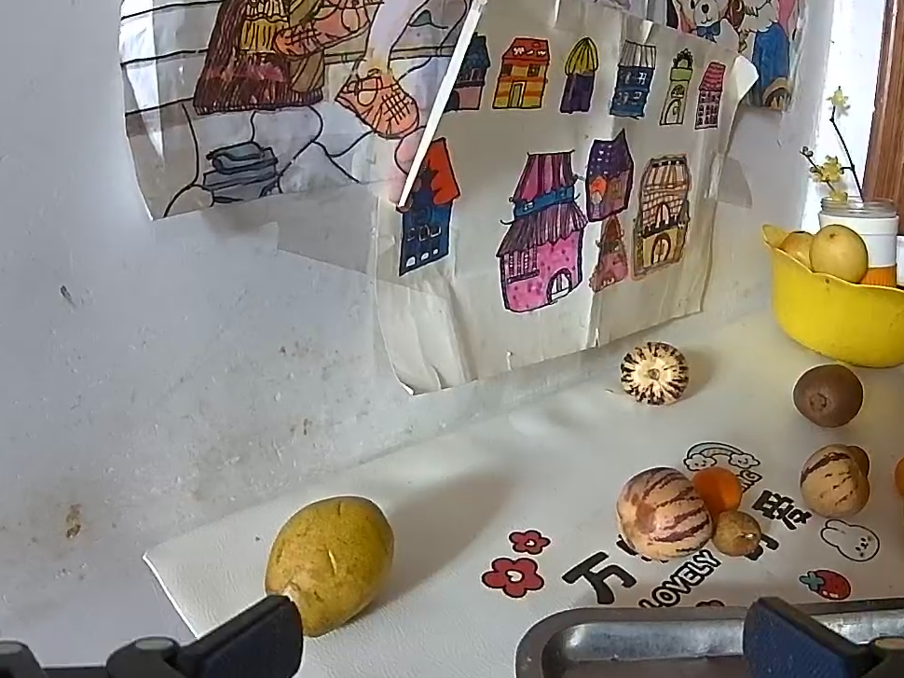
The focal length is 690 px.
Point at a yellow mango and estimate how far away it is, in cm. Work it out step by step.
Position in the image: (331, 559)
Edges: (292, 517), (372, 603)
Span in the image = √((372 − 292)² + (603 − 517)²) = 117 px
True span ≈ 5.4 cm
Distance from the camera = focal length × true span ÷ span in the image = 690 × 5.4 ÷ 117 = 31.8 cm
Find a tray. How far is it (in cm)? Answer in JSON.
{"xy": [657, 629], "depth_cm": 31.0}
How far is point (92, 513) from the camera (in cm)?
31.8
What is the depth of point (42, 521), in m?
0.30
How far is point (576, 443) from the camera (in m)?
0.48
